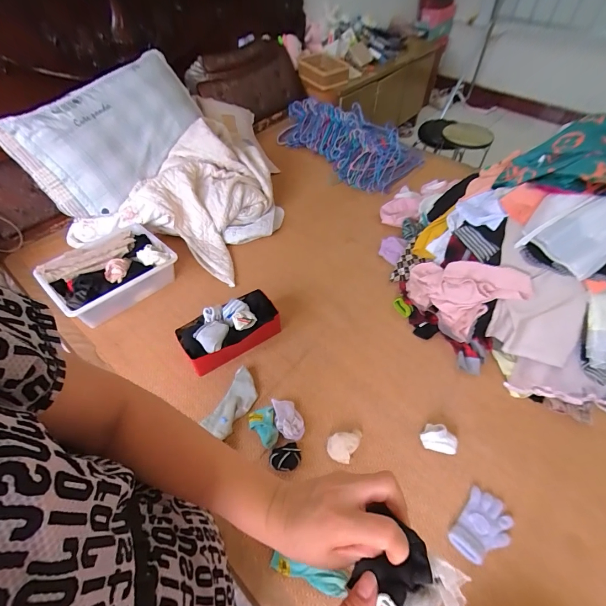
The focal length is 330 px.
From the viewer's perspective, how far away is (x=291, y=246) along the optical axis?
4.172 feet

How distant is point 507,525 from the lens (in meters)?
0.703

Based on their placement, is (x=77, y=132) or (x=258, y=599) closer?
(x=258, y=599)

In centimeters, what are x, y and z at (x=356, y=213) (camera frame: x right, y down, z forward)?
(23.5, -39.3, 144.7)

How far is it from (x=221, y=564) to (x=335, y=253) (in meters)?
1.052

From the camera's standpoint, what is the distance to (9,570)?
0.542 feet

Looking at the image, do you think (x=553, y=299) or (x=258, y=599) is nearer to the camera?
(x=258, y=599)

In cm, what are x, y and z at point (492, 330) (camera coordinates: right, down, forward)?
(53.8, 7.9, 93.3)

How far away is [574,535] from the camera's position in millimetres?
705

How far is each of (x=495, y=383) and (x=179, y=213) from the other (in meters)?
1.175

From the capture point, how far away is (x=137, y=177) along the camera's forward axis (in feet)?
4.109

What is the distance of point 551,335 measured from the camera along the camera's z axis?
0.875 m

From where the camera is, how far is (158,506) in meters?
0.328

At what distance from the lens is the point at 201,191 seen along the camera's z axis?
124.0 centimetres

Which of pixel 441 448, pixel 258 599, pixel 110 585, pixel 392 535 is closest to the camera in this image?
pixel 110 585

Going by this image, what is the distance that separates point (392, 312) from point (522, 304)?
0.353 m

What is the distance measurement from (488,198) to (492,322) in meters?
0.383

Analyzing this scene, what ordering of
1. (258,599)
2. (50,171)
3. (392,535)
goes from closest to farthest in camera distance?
(392,535) < (258,599) < (50,171)

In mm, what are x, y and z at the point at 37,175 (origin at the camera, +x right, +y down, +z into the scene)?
(-943, -452, 1166)

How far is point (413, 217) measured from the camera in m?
1.303

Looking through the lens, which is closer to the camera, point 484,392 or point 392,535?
point 392,535

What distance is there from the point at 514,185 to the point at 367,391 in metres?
0.737

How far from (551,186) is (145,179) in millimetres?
1334
